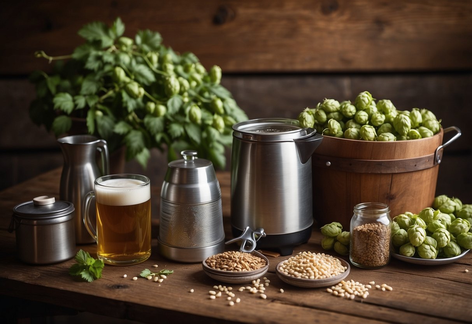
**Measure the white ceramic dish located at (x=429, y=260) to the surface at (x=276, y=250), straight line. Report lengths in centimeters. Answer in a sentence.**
From the white ceramic dish located at (x=429, y=260) to the surface at (x=276, y=250) it is 25.6cm.

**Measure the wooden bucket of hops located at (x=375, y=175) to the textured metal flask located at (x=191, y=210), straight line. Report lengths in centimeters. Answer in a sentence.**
From the wooden bucket of hops located at (x=375, y=175) to the textured metal flask located at (x=191, y=210) it is 32.8cm.

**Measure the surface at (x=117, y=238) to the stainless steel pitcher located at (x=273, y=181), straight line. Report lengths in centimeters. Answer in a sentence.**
From the surface at (x=117, y=238) to the stainless steel pitcher located at (x=273, y=181) it is 27.5cm.

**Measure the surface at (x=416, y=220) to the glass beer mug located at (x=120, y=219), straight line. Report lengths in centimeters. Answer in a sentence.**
From the surface at (x=416, y=220) to the glass beer mug located at (x=120, y=219) it is 48.9cm.

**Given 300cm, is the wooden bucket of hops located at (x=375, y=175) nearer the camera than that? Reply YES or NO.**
YES

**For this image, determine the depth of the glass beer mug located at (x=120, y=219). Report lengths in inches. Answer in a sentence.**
Along the camera's viewing axis, the glass beer mug located at (x=120, y=219) is 46.1in out.

